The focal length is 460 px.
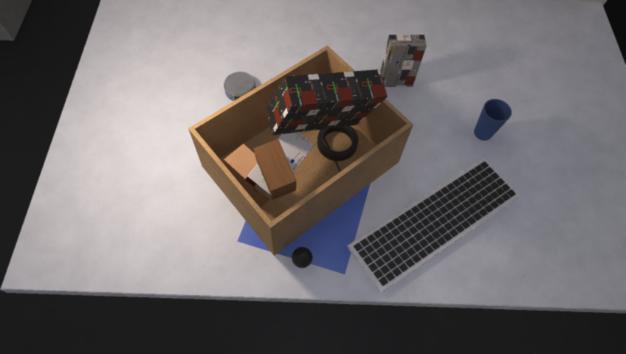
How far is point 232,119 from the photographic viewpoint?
1.086m

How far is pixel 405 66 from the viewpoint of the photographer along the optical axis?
1.232m

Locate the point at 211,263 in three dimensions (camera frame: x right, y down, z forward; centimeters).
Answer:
(-23.0, 19.6, 104.8)

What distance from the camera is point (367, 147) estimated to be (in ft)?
3.951

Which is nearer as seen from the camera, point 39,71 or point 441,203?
point 441,203

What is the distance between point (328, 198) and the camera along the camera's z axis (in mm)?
1020

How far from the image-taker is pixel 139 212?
1.101m

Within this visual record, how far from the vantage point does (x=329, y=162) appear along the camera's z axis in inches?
46.41

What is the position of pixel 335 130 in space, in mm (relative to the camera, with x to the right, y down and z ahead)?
(59, -123, 1214)

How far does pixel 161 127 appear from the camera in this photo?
3.994ft

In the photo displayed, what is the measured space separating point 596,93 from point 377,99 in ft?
2.492

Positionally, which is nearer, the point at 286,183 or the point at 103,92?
the point at 286,183

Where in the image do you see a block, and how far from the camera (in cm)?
(275, 169), 92.8 cm

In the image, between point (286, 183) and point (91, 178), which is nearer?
point (286, 183)

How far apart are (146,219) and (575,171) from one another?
1079 millimetres

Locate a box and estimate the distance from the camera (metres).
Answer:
(325,100), 0.915 metres

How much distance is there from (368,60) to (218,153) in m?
0.525

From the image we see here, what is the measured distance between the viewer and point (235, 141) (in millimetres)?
1168

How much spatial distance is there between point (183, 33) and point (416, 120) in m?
0.730

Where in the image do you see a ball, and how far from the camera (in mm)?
(302, 257), 1013 mm
